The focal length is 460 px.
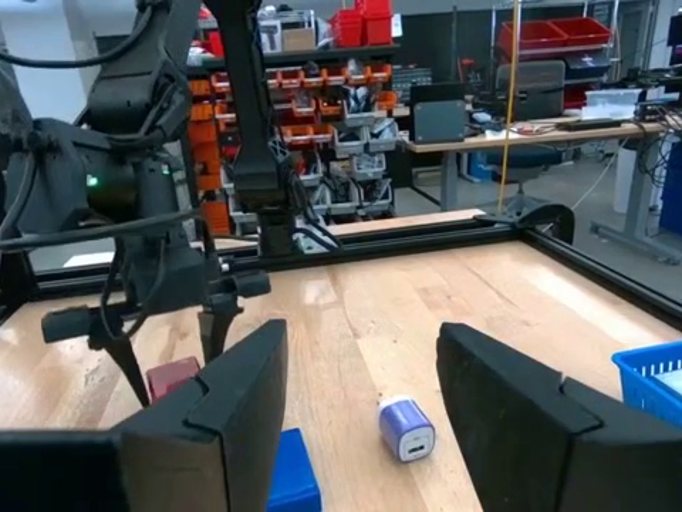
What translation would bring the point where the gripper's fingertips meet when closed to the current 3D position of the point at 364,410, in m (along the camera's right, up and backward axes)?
(0.014, -0.106, -0.264)

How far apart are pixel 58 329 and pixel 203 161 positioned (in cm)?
231.0

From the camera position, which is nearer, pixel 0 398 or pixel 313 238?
pixel 0 398

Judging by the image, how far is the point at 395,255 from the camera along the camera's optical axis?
0.689 m

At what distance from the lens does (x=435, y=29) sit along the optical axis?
441.1 centimetres

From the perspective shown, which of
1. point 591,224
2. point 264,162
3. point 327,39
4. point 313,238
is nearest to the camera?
point 264,162

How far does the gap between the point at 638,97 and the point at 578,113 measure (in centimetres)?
34.8

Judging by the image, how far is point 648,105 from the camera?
8.473ft

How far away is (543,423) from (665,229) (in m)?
3.696

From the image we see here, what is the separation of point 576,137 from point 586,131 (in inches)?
3.85

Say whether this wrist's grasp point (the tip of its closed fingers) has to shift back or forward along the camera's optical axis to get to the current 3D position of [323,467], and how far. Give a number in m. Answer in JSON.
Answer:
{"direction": "forward", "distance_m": 0.210}

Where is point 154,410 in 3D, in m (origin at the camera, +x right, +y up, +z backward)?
(-0.026, -0.021, -0.062)

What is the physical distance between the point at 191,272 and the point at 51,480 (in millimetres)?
298

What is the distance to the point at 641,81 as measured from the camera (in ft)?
9.162

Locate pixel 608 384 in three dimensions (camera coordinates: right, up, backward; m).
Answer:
(0.220, -0.106, -0.387)

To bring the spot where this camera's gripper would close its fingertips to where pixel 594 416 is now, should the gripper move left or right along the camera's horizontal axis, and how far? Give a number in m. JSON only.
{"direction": "right", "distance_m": 0.029}

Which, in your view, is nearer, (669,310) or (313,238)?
(669,310)

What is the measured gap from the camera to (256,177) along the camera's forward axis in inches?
23.28

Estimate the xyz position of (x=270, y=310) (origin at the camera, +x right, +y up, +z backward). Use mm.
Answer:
(-85, -65, -546)

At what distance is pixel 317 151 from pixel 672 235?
2399 millimetres

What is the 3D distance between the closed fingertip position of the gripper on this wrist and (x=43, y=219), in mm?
260

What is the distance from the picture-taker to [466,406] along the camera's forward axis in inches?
3.49

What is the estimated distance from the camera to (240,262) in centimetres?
65.9

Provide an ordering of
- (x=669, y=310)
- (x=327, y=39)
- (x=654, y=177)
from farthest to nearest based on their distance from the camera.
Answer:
(x=654, y=177) → (x=327, y=39) → (x=669, y=310)

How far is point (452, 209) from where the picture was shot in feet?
9.185

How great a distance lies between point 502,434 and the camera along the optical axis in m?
0.076

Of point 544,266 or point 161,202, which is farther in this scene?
point 544,266
